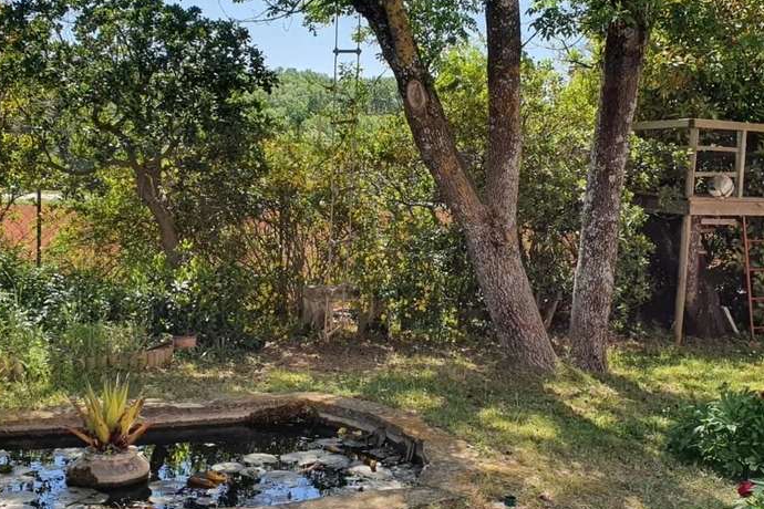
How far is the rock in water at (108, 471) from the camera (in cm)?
378.5
